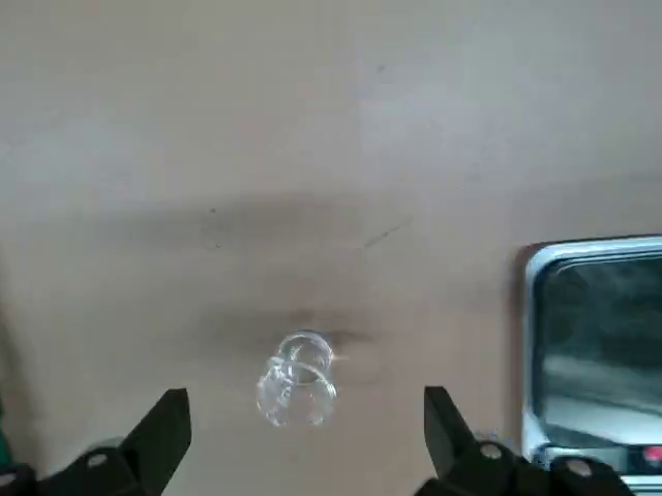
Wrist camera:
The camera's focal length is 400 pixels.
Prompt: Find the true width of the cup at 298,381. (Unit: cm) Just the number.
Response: 6

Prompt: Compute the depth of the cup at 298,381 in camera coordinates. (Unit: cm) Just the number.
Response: 32

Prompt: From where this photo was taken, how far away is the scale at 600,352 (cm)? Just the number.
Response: 27

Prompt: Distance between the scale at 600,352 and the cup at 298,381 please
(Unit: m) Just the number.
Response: 0.22

